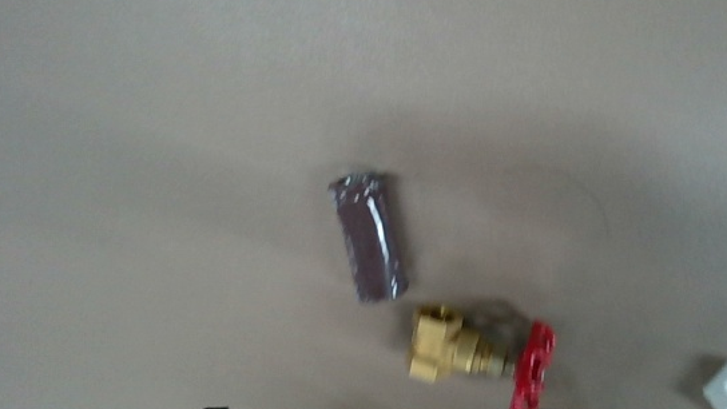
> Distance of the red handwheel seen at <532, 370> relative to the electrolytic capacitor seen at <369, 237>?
10.3 centimetres
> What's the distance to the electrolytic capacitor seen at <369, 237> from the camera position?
25.5 centimetres
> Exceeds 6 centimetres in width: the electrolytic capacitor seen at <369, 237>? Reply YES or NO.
NO
